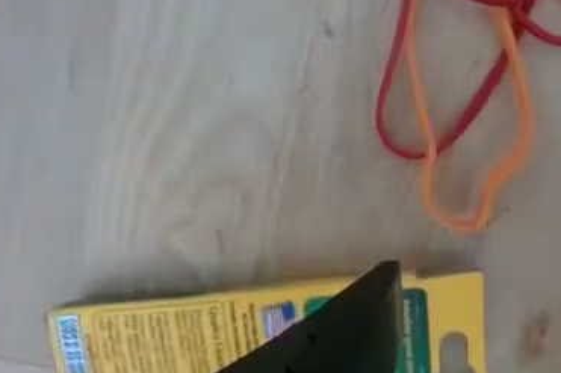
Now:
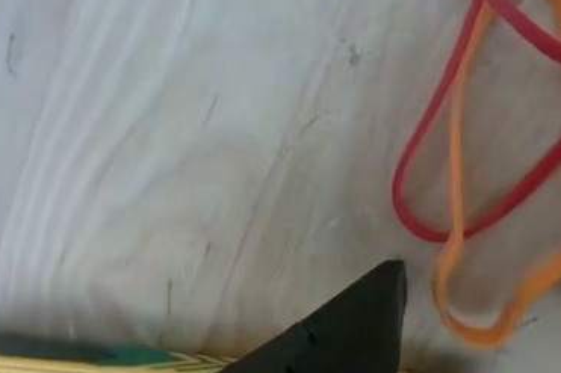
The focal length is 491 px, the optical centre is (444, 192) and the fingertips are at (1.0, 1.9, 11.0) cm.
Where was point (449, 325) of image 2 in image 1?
[442, 220]
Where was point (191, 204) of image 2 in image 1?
[226, 166]
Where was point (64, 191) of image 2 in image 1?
[127, 174]
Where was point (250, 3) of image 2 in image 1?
[244, 4]
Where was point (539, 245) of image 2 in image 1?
[495, 149]
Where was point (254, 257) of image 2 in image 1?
[281, 200]
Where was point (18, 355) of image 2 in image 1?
[117, 302]
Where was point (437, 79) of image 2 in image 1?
[392, 34]
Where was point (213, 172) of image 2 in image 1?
[239, 138]
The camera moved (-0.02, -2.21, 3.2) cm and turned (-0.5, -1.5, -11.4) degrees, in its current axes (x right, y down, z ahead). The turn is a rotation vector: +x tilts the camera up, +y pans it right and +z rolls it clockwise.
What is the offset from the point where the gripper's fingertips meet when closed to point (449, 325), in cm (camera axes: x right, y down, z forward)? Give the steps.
Match in image 1: (442, 220)
Lens distortion: small
With the camera's turn undone = (442, 220) rotated by (0.5, 1.5, 11.4) degrees = (450, 216)
Disparity in y = 216 − 325 = -109 px
Pixels from centre = 216 − 192 = 24 px
Depth = (focal length × move down − pixels from centre × move ahead) ÷ disparity = (491 × (-2.21) − 24 × 3.2) ÷ (-109) = (-1085.11 − 76.8) ÷ (-109) = -1161.91 ÷ (-109) = 10.7 cm
Right of the camera = (x − centre x) × depth ÷ focal length = (449 − 444) × 10.7 ÷ 491 = 0.1 cm
Down from the camera = (y − centre y) × depth ÷ focal length = (325 − 192) × 10.7 ÷ 491 = 2.9 cm
Offset = (right, down, depth) − fingertips = (0.1, 2.9, 10.7) − (1.0, 1.9, 11.0) = (-0.9, 1.0, -0.3) cm
Between the fingers? yes
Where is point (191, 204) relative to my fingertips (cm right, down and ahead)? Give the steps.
Match in image 1: (226, 166)
Lens distortion: small
With the camera's turn undone = (226, 166) rotated by (0.5, 1.5, 11.4) degrees = (251, 121)
Disparity in y = 121 − 204 = -83 px
Pixels from centre = 121 − 192 = -71 px
Depth = (focal length × move down − pixels from centre × move ahead) ÷ disparity = (491 × (-2.21) − (-71) × 3.2) ÷ (-83) = (-1085.11 − (-227.2)) ÷ (-83) = -857.91 ÷ (-83) = 10.3 cm
Right of the camera = (x − centre x) × depth ÷ focal length = (191 − 444) × 10.3 ÷ 491 = -5.3 cm
Down from the camera = (y − centre y) × depth ÷ focal length = (204 − 192) × 10.3 ÷ 491 = 0.3 cm
Offset = (right, down, depth) − fingertips = (-5.3, 0.3, 10.3) − (1.0, 1.9, 11.0) = (-6.3, -1.6, -0.7) cm
Between the fingers? no
